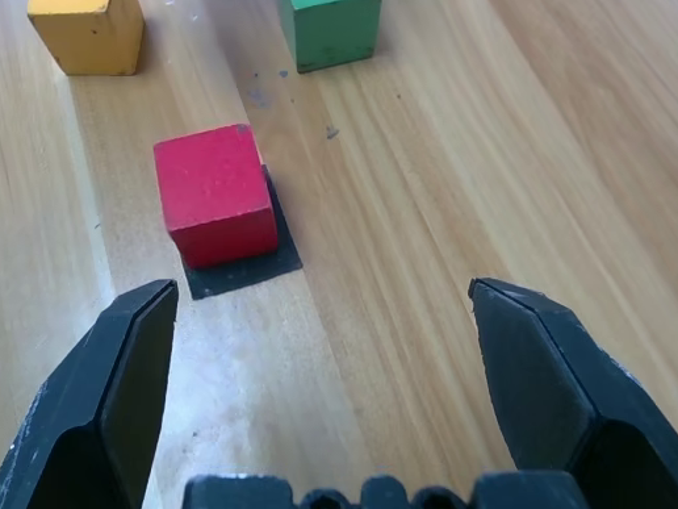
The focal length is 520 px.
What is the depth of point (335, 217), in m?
0.23
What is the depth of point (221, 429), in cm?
20.7
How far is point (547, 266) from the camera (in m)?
0.22
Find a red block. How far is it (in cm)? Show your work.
Location: (212, 179)
Edge pixels: (199, 132), (229, 261)
Apparent span = √((229 − 199)² + (261 − 132)²) = 132 px
Real span ≈ 5.6 cm
Distance = focal length × real span ÷ apparent span = 520 × 5.6 ÷ 132 = 22.1 cm
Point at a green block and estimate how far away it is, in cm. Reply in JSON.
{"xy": [331, 1], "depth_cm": 22.7}
